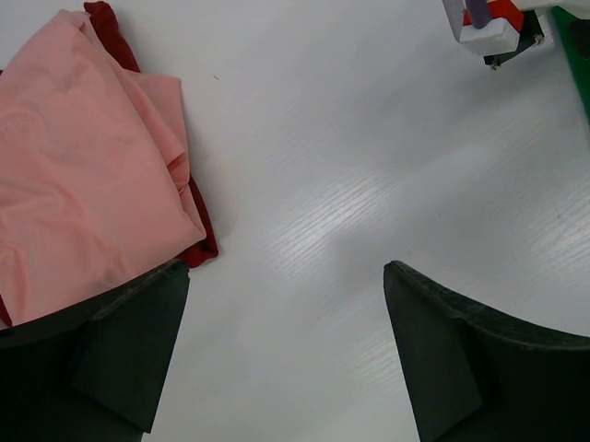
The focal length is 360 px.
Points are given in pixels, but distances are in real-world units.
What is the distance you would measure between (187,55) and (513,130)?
0.286m

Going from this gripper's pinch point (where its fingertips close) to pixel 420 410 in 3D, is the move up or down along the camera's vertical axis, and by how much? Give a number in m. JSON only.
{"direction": "down", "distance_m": 0.038}

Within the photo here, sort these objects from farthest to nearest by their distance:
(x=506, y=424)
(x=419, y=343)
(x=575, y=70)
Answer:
(x=575, y=70) → (x=419, y=343) → (x=506, y=424)

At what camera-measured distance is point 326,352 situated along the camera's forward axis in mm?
307

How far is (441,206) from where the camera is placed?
0.280 metres

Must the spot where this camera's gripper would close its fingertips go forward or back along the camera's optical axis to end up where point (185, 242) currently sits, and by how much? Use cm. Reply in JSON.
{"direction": "forward", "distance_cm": 13.7}

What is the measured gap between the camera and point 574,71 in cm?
25.2

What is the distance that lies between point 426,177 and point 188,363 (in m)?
0.273

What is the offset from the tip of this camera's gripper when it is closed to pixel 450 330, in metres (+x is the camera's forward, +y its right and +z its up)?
(-0.066, 0.041, -0.008)

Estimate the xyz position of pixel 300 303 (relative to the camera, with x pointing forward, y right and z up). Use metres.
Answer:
(0.312, 0.002, -0.067)

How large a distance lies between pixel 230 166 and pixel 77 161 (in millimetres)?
128

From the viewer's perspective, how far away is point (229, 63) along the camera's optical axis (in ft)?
1.063

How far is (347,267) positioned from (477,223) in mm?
106

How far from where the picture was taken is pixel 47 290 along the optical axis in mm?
315

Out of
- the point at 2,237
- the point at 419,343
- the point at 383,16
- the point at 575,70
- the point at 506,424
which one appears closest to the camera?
the point at 506,424

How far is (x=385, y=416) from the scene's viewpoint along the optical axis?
29.6cm

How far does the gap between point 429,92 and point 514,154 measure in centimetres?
7.9

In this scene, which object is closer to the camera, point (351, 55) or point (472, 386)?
point (472, 386)

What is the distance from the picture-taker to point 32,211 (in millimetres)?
320

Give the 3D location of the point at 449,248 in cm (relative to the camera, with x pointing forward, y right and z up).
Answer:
(28.0, 11.8, -1.7)

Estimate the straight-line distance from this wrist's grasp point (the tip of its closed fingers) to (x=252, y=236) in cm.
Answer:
17.6

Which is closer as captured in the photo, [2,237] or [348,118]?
[348,118]

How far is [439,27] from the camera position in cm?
27.8

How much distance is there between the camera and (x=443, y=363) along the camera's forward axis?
8.7 centimetres

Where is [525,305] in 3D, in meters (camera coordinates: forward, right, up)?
(0.267, 0.171, -0.059)

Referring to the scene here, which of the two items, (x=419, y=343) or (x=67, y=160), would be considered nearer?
(x=419, y=343)

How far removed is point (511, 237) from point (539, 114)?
0.092 metres
